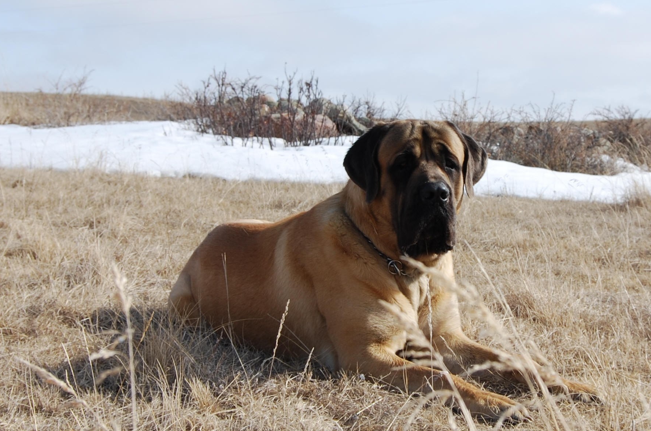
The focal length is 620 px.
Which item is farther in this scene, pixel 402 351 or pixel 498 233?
pixel 498 233

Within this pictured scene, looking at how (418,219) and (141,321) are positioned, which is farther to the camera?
(141,321)

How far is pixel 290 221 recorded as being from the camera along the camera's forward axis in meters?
3.90

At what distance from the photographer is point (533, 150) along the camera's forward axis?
43.2 feet

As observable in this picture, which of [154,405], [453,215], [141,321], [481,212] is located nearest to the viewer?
[154,405]

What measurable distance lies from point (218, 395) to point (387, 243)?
1.19 m

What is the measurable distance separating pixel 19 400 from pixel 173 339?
0.78 meters

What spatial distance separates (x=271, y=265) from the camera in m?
3.79

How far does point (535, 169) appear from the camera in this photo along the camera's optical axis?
36.9 feet

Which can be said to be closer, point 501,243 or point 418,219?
point 418,219

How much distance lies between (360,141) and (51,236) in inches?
137

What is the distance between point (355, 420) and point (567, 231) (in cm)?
475

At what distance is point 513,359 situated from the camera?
1569 millimetres

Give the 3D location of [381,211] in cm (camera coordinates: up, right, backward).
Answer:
(2, 31, -338)

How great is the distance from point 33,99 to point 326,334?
613 inches

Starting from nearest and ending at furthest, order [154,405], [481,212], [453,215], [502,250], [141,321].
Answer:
1. [154,405]
2. [453,215]
3. [141,321]
4. [502,250]
5. [481,212]

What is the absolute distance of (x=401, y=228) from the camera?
3.23m

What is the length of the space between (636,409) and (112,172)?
774 centimetres

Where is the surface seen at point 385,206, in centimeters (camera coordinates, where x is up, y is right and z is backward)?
(5, 33, -335)

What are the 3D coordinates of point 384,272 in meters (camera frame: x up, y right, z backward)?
(-0.31, 0.32, -3.35)

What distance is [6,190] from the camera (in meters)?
7.47

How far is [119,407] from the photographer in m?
2.85

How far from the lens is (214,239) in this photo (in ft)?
13.9
